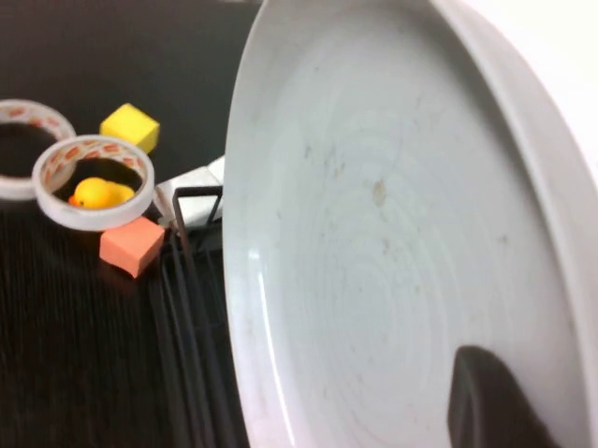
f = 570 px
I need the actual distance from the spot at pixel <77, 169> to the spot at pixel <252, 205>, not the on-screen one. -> 11.6 inches
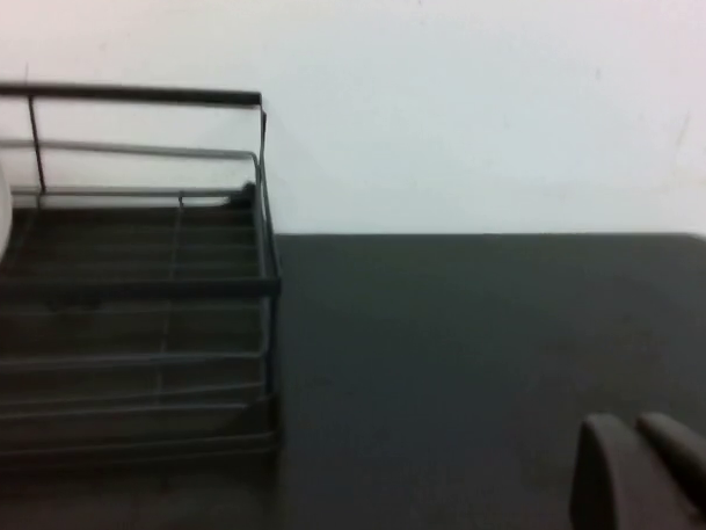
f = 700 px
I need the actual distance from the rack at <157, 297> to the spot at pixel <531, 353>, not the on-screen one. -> 12.2 inches
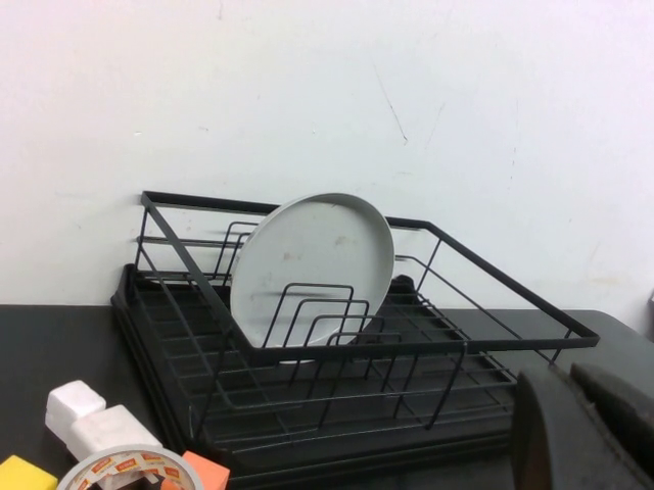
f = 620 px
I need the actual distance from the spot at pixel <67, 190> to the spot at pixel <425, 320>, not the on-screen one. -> 19.6 inches
